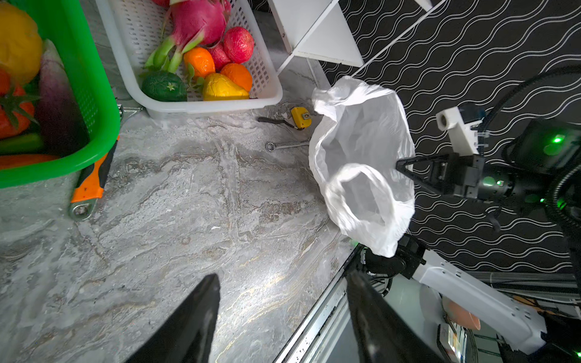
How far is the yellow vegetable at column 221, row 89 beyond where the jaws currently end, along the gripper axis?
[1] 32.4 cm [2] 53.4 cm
1
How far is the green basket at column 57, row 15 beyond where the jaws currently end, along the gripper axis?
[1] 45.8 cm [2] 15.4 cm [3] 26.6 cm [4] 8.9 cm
3
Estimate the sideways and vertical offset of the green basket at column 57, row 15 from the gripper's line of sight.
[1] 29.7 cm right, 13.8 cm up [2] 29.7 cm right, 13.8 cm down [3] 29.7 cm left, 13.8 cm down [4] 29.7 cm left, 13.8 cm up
4
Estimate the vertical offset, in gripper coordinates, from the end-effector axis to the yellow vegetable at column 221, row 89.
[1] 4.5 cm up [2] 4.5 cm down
1
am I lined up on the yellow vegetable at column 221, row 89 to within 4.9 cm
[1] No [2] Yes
1
